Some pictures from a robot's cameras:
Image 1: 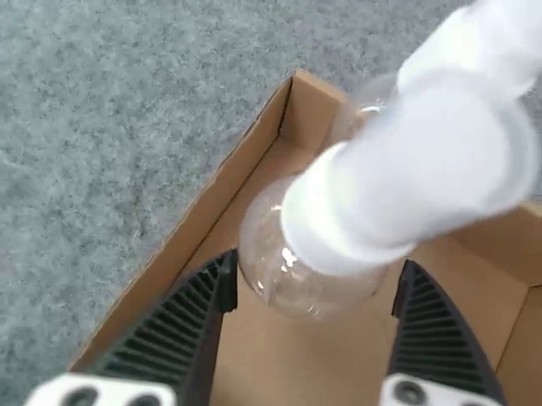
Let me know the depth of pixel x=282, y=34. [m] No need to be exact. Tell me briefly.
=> I'd estimate 0.25 m.
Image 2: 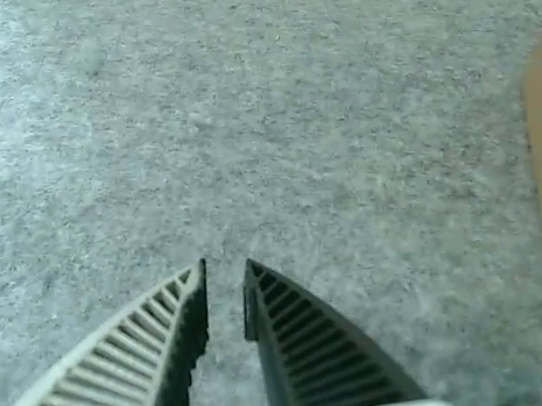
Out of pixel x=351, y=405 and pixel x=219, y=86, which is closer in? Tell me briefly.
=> Pixel x=351, y=405 sits closer.
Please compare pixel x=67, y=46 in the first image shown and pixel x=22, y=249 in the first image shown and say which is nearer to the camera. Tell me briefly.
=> Pixel x=22, y=249 in the first image shown, by the look of it.
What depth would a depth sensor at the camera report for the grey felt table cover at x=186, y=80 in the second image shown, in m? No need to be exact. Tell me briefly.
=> Depth: 0.28 m.
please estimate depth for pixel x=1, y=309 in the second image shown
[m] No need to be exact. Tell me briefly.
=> Close to 0.21 m.
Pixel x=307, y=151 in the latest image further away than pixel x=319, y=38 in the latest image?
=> No.
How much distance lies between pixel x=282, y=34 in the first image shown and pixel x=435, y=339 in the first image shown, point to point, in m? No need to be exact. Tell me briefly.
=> Just about 0.22 m.
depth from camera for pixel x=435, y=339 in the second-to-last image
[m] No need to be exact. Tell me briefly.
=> Estimated at 0.09 m.
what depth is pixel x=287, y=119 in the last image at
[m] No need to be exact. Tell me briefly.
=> I'd say 0.26 m.
